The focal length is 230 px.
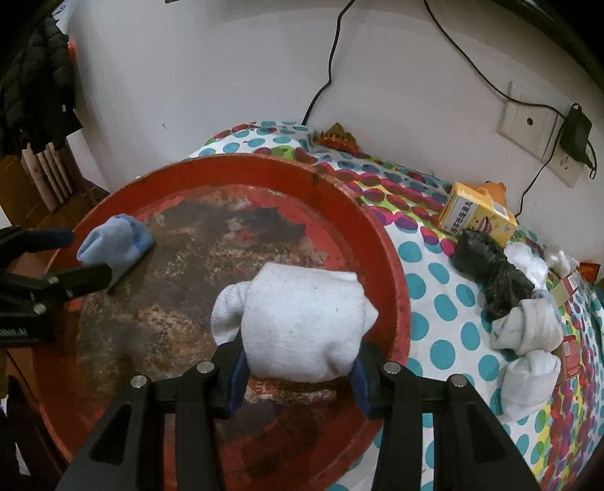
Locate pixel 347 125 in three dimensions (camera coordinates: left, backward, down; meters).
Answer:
(-0.077, -0.314, -0.212)

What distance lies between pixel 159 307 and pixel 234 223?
0.348 feet

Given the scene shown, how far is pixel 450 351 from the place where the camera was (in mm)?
139

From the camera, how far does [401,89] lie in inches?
9.09

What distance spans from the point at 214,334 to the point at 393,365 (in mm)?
95

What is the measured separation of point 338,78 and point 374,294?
0.31 meters

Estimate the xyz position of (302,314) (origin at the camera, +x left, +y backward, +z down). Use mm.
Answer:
(-2, -87, 21)

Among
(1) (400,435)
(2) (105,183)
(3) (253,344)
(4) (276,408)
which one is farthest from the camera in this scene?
(2) (105,183)

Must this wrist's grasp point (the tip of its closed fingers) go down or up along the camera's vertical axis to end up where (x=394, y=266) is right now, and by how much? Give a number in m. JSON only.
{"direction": "up", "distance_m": 0.032}

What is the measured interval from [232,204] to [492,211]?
0.911 feet

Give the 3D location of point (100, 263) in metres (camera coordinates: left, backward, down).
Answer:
(0.128, -0.110, 0.002)

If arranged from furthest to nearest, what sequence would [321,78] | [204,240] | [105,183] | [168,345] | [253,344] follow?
[105,183] → [321,78] → [204,240] → [168,345] → [253,344]

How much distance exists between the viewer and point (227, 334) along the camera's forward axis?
120mm

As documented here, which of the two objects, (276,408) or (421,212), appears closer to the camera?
(276,408)

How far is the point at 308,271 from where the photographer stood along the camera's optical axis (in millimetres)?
104

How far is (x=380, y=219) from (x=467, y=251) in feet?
0.31

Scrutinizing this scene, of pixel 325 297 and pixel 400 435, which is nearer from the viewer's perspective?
pixel 400 435

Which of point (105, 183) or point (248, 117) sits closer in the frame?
point (248, 117)

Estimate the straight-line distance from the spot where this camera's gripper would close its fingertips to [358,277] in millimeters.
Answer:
73

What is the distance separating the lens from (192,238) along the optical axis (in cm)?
20.6

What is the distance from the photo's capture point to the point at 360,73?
0.24 metres

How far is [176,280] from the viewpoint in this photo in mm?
175

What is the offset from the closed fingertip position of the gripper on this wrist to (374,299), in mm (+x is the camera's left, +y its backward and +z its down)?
(-53, -26, -9)

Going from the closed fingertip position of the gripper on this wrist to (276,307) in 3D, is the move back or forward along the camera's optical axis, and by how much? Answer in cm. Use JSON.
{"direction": "back", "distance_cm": 4.0}

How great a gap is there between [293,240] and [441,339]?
0.15m

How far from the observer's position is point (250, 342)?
0.09 metres

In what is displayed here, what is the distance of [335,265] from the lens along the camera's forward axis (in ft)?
0.62
